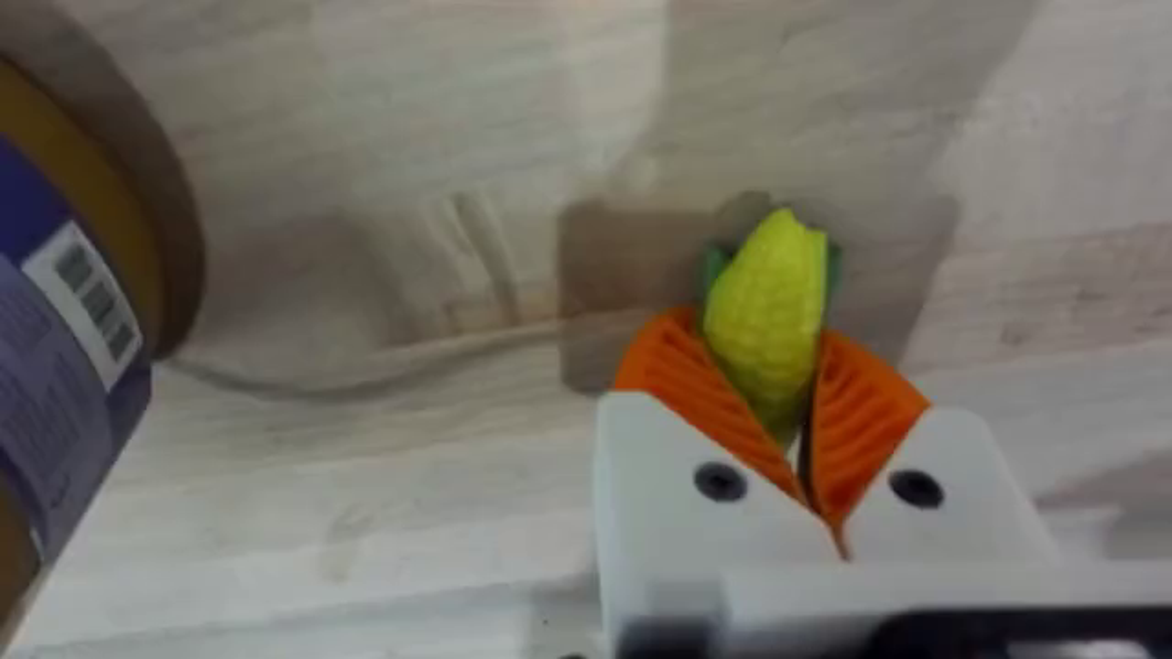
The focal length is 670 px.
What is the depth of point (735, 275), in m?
0.184
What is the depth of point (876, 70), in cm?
16.1
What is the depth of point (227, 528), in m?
0.240
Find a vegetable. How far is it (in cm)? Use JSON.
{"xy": [770, 319], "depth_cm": 18.0}
